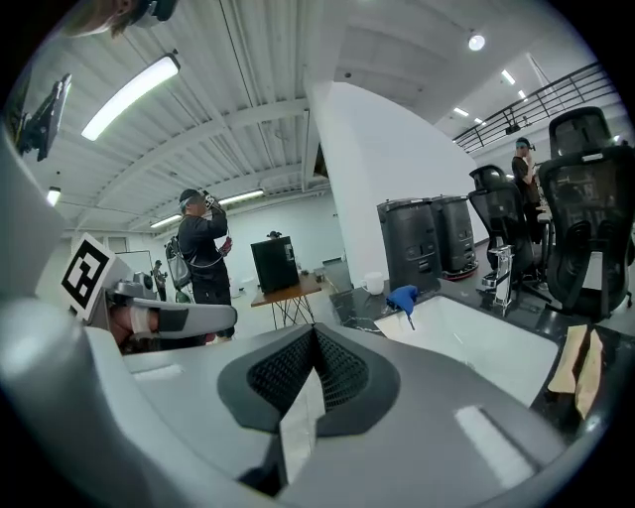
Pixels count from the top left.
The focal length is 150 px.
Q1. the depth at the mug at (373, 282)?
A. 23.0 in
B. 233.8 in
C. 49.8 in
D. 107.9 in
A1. A

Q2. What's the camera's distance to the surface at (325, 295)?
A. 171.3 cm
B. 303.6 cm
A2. B

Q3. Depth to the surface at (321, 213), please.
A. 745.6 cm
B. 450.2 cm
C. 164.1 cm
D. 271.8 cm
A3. B

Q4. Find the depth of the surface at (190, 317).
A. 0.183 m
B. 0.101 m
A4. B

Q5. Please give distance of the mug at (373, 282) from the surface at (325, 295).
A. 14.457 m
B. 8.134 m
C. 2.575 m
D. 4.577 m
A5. C

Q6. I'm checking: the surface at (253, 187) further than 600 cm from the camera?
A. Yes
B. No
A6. B

